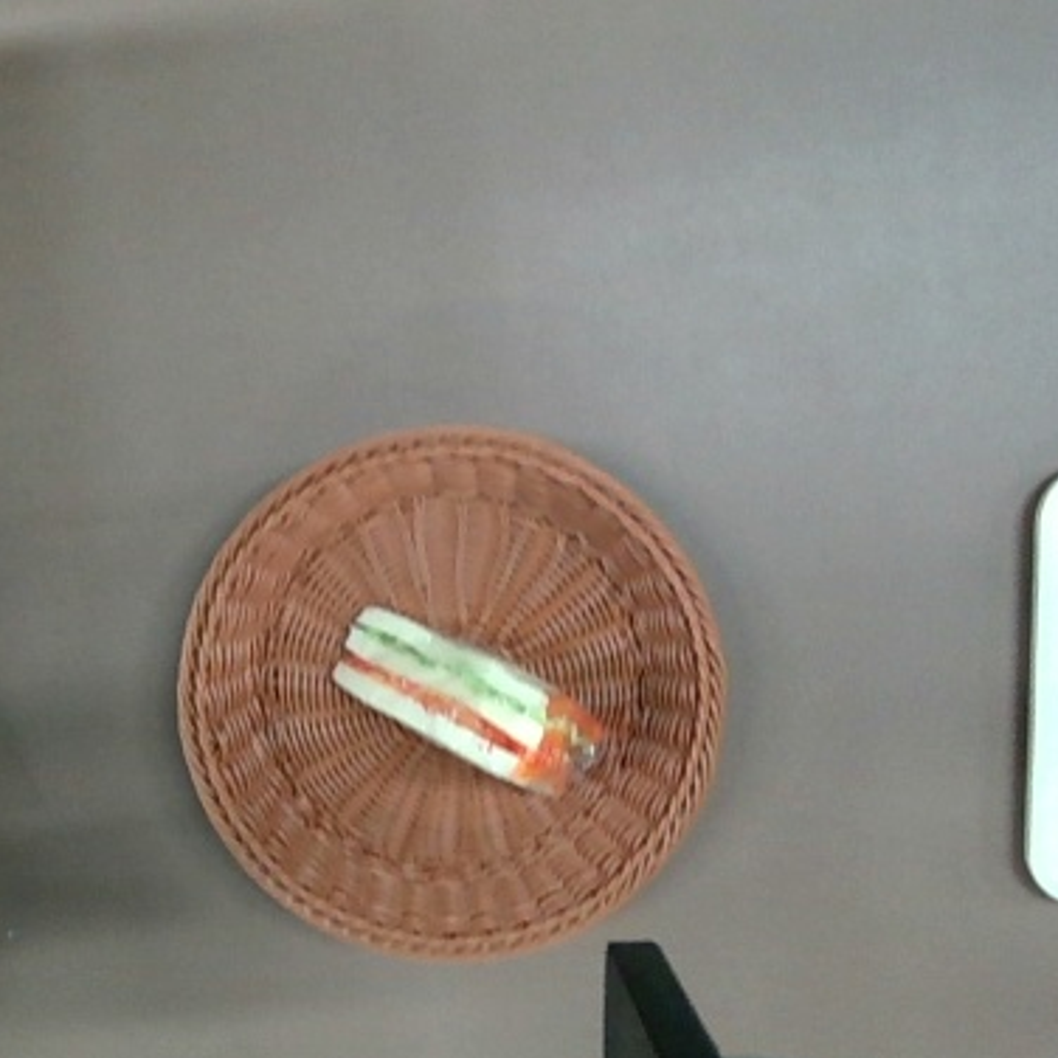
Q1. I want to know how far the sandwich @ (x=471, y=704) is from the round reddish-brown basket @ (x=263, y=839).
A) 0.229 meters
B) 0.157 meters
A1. B) 0.157 meters

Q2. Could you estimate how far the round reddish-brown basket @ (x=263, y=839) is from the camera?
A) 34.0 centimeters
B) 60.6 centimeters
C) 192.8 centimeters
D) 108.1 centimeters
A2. B) 60.6 centimeters

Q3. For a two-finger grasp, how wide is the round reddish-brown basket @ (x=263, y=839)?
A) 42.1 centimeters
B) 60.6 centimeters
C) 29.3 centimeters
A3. C) 29.3 centimeters

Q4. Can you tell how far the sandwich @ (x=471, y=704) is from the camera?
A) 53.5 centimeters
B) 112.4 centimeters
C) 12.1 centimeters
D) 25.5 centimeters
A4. A) 53.5 centimeters

